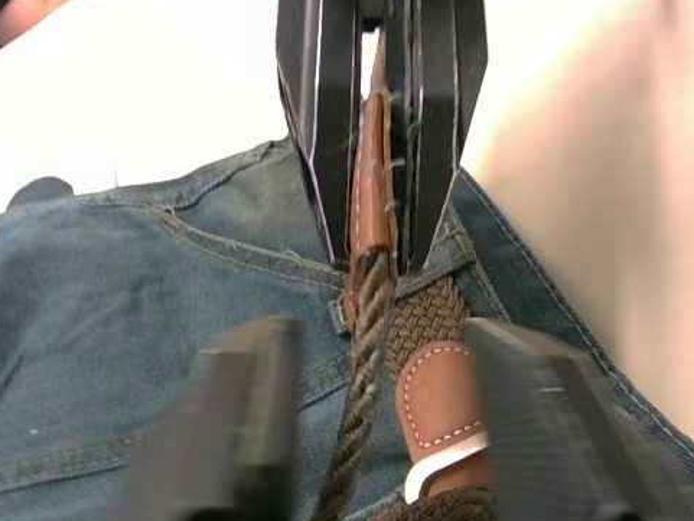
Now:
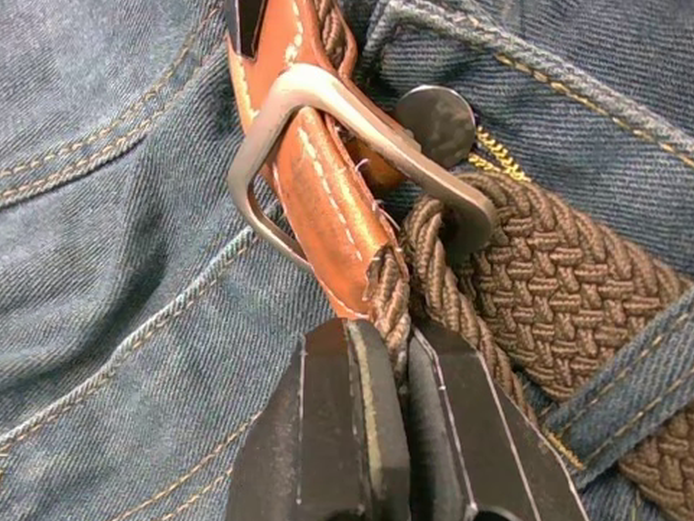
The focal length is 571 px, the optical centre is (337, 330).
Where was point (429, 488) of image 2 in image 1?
on the gripper
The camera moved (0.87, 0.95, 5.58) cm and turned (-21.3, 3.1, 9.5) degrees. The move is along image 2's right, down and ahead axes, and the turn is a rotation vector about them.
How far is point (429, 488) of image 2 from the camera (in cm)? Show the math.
In image 1: it moves with the camera, so can't triangulate
Depth ≈ 6.8 cm
